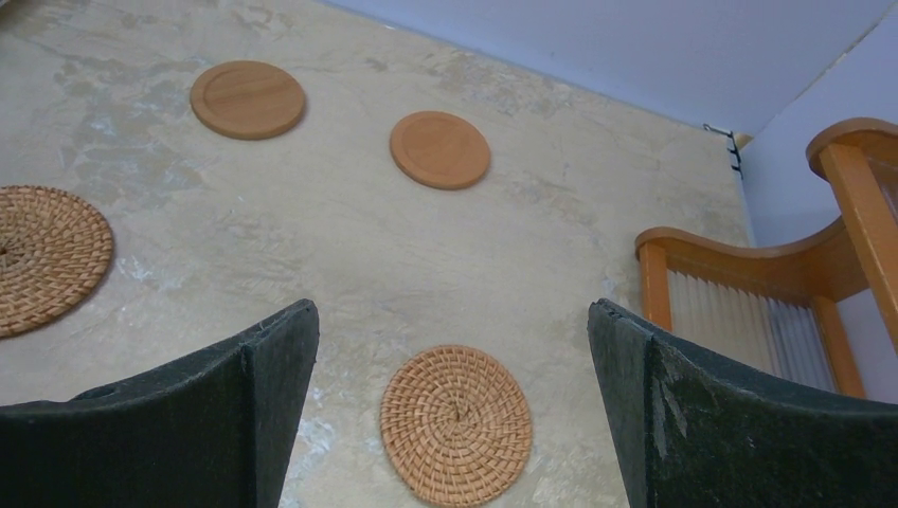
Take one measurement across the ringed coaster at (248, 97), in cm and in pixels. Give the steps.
Actual span ≈ 8.9 cm
Edge pixels: (191, 100), (305, 100)
Apparent span = 305 − 191 = 114 px
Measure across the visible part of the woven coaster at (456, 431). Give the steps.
Actual span ≈ 9.7 cm
Edge pixels: (380, 426), (531, 426)
Apparent span = 531 − 380 = 151 px
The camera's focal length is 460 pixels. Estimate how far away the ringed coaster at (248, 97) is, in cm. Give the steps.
Distance = focal length × actual span / apparent span = 460 × 8.9 / 114 = 35.9 cm
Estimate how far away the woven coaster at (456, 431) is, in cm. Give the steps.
Distance = focal length × actual span / apparent span = 460 × 9.7 / 151 = 29.5 cm
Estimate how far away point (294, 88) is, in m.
0.404
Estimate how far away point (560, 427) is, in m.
0.309
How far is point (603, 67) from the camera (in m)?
0.533
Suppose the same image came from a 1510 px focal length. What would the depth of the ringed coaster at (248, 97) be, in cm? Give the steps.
Distance = focal length × actual span / apparent span = 1510 × 8.9 / 114 = 117.9 cm
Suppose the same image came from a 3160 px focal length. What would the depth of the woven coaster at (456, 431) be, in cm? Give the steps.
Distance = focal length × actual span / apparent span = 3160 × 9.7 / 151 = 203.0 cm
